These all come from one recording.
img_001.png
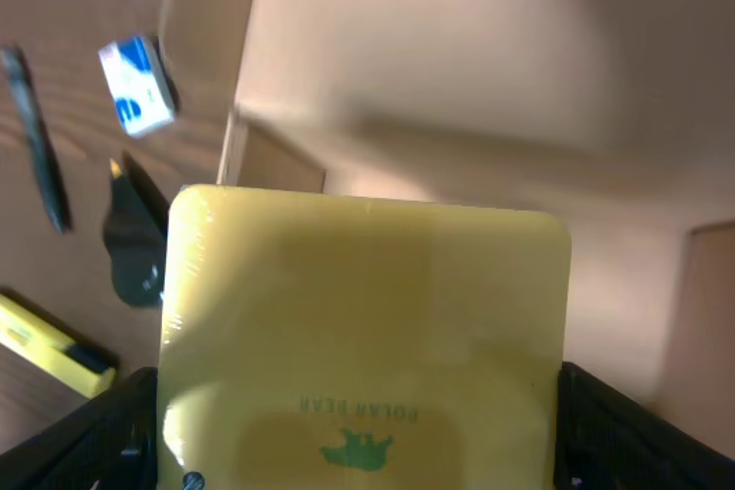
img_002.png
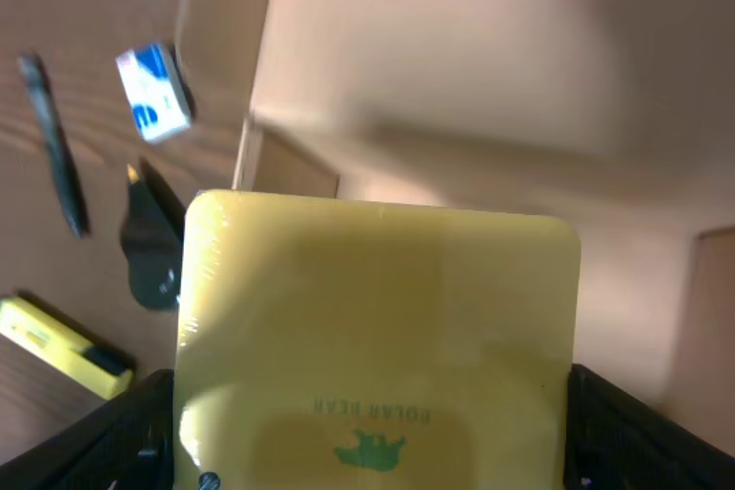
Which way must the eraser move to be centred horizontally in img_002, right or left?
right

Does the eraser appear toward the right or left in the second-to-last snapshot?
left

